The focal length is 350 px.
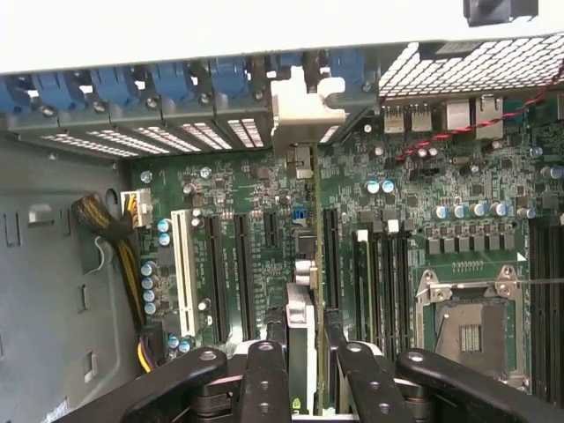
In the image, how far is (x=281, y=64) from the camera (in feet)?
0.409

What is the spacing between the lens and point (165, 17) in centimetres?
8.9

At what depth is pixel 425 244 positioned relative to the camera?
0.241m

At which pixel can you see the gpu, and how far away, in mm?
[301, 326], 134 mm

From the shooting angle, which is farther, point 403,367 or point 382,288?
point 382,288

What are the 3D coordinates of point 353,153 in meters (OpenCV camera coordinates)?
(0.050, -0.043, 0.239)

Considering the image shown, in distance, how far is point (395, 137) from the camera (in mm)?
235

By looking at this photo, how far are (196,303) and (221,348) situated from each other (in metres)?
0.038

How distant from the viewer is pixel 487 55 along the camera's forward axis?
0.481 feet

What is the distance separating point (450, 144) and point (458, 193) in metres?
0.034

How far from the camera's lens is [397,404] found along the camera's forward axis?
0.076 m

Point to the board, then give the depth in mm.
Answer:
(370, 203), 240 mm

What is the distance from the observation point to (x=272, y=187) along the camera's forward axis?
24.1 centimetres

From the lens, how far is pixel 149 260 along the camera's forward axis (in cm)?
24.4

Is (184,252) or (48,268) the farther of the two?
(184,252)

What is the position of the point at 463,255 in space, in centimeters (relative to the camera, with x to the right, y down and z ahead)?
(12.8, 2.8, 24.2)

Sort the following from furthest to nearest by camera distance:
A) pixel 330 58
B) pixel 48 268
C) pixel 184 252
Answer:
pixel 184 252 → pixel 48 268 → pixel 330 58

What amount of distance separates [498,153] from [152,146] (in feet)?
0.746

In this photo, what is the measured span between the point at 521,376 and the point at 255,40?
0.938 ft
